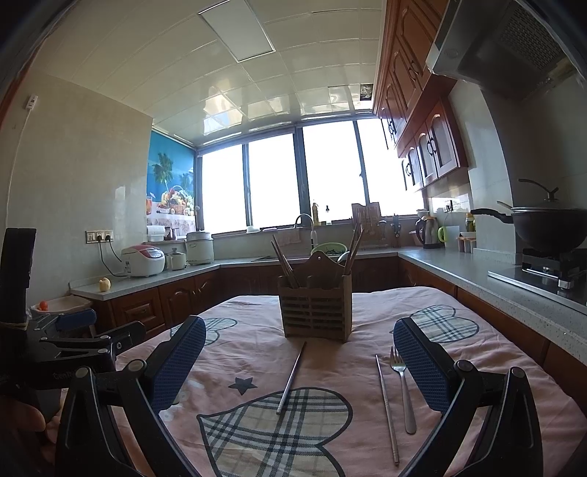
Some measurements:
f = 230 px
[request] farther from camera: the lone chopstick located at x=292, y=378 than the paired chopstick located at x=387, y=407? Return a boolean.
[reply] true
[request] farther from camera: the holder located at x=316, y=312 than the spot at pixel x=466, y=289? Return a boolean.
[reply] false
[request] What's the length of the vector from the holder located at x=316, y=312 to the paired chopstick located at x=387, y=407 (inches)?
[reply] 10.0 in or so.
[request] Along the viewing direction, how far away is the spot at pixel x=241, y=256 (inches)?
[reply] It's roughly 93.7 in from the lens.
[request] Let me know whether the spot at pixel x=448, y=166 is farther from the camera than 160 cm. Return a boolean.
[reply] false
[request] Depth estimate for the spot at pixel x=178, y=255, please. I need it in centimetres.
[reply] It's about 154.4 cm away.
